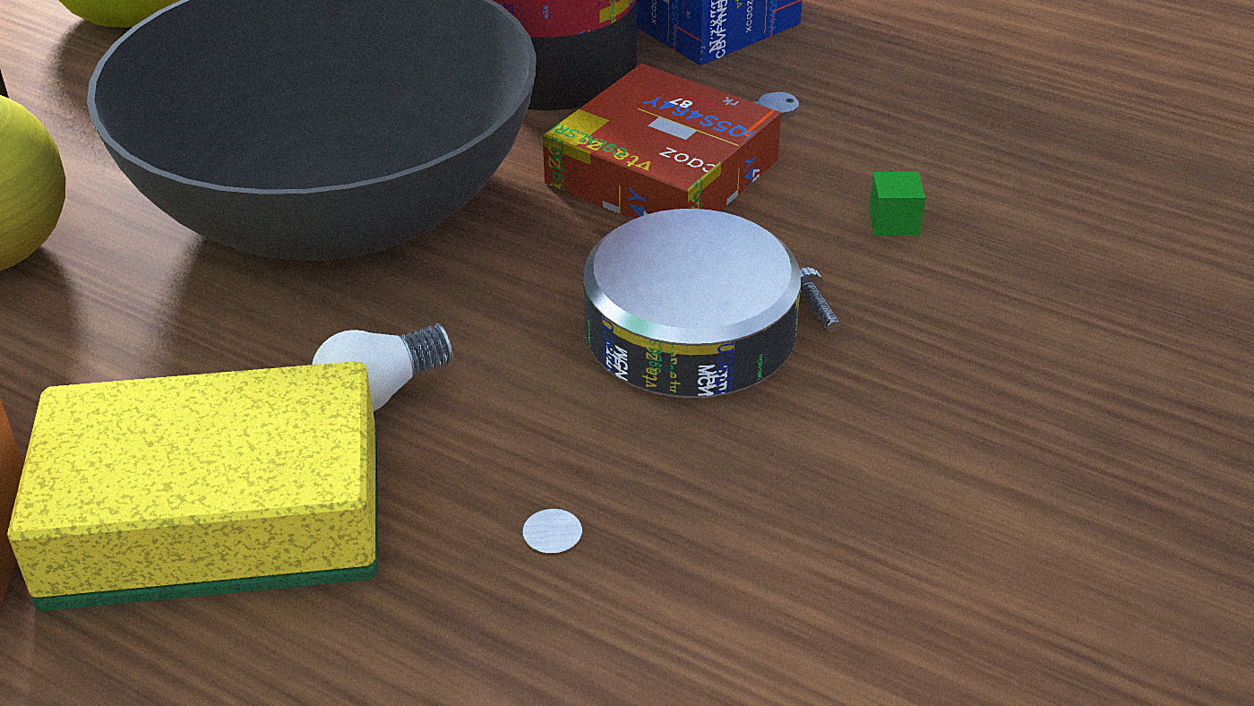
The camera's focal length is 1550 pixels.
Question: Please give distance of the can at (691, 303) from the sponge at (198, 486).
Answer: The distance is about 19.2 cm.

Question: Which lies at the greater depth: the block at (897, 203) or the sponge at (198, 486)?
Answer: The block, by depth.

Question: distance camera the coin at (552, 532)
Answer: Around 54.0 cm.

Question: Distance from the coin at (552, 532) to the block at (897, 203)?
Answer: 22.8 cm or so.

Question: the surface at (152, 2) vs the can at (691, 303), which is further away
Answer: the surface at (152, 2)

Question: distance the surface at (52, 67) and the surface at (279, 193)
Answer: Around 27.5 cm.

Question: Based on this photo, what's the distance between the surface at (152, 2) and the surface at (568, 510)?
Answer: That's roughly 40.2 cm.

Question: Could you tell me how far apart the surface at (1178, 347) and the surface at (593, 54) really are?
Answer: Close to 30.2 cm.

